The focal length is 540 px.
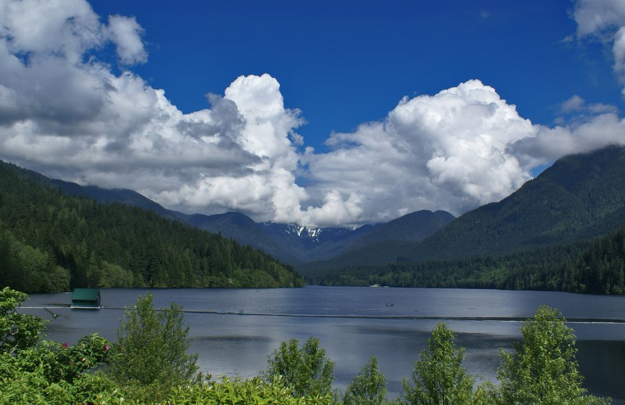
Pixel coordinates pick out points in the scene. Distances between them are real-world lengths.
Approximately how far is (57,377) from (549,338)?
19758mm

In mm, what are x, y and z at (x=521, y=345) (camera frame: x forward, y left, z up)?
(27894, -10963, -7472)

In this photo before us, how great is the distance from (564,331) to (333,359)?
43596 mm

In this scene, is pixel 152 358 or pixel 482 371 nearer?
pixel 152 358

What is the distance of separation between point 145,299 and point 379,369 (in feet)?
102

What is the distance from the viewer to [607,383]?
5415 centimetres

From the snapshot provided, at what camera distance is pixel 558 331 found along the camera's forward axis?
24023 millimetres

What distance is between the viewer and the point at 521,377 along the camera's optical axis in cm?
2415

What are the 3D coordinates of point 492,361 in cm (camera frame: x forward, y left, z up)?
(6287, -2120, -1882)

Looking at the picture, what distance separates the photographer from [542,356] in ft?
77.1

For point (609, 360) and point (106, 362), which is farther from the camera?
point (609, 360)

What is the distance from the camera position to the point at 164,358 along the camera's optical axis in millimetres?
35716

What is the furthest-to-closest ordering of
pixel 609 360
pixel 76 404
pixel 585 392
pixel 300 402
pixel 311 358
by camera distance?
pixel 609 360, pixel 585 392, pixel 311 358, pixel 76 404, pixel 300 402

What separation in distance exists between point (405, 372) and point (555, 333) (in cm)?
3497

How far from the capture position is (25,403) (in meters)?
9.93

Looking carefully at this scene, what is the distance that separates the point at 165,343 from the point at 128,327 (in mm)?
2615

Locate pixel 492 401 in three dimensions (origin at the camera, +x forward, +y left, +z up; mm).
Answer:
(26712, -9050, -9988)

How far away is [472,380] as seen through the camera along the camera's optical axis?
2892 centimetres

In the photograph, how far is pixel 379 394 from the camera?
31.4m

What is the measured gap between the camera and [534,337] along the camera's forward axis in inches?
946

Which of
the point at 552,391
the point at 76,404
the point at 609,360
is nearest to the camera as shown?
the point at 76,404

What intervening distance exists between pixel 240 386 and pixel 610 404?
47.9 m
